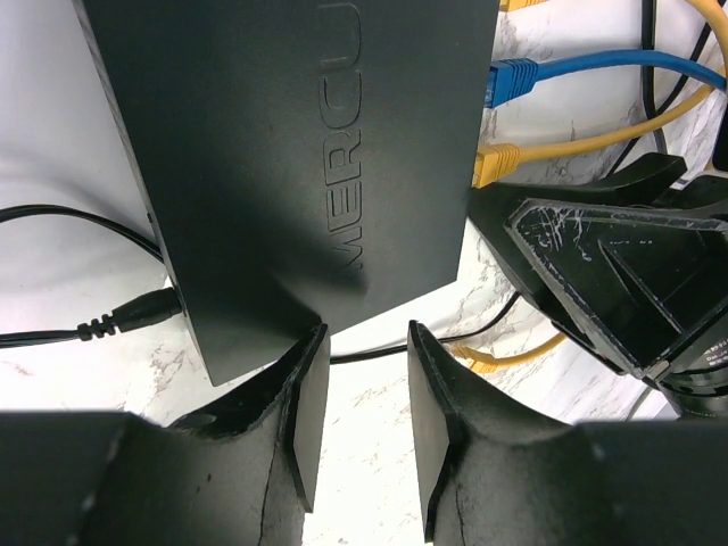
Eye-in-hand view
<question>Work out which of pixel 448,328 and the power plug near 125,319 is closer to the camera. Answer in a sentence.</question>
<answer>Of pixel 448,328 and the power plug near 125,319, the shallower in depth is the power plug near 125,319.</answer>
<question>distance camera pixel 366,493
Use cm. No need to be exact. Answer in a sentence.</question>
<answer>From where the picture was taken, pixel 366,493 is about 31 cm away.</answer>
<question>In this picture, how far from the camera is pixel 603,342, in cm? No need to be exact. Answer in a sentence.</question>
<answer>In this image, the depth of pixel 603,342 is roughly 18 cm.</answer>
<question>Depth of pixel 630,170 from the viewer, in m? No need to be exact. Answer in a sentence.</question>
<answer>Seen from the camera, pixel 630,170 lies at a depth of 0.22 m.</answer>
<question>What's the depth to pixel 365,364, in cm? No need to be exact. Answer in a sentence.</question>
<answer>The estimated depth of pixel 365,364 from the camera is 22 cm.</answer>
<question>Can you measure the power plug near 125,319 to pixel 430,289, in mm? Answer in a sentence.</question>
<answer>The direct distance between the power plug near 125,319 and pixel 430,289 works out to 103 mm.</answer>
